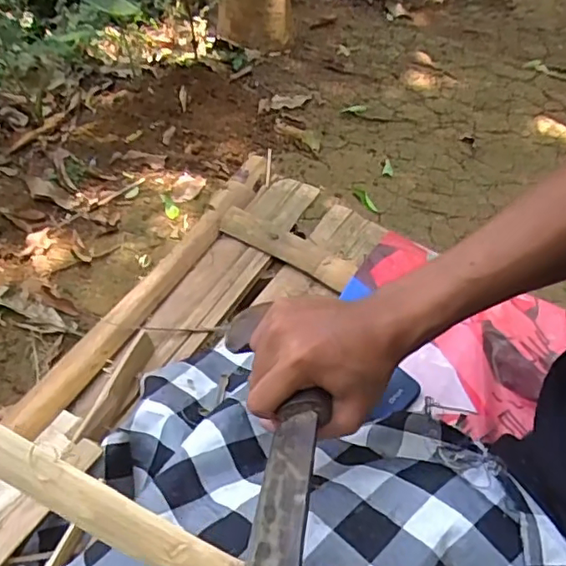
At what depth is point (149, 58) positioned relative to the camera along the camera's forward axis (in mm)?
1756

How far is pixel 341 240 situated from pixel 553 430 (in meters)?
0.323

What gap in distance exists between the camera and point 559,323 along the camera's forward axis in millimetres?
598

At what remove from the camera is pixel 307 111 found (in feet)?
5.236

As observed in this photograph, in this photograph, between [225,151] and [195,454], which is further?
[225,151]

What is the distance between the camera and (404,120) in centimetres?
159.2

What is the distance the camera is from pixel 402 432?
0.437 m

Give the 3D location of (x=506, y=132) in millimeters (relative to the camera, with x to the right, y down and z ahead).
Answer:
(597, -401, 1550)

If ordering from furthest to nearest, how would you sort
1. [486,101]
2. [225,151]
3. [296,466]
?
[486,101], [225,151], [296,466]

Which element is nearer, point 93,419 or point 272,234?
point 93,419

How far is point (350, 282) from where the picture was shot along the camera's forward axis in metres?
0.615

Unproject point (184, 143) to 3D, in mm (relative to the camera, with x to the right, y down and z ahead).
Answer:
(-254, -359, 1507)

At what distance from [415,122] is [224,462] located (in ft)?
4.481

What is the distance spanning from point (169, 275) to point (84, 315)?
58.9cm

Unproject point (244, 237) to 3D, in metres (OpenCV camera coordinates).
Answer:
(-0.044, -0.051, 0.657)

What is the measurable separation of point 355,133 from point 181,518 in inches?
51.78

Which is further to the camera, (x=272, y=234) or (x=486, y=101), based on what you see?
(x=486, y=101)

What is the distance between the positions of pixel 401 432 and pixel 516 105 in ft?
4.792

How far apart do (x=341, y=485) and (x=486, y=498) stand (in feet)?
0.307

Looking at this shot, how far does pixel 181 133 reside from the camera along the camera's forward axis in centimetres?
151.9

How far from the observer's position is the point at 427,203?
1.377 metres

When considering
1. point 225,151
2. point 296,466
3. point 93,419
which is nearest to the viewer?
point 296,466

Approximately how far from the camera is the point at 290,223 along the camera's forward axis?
26.48 inches
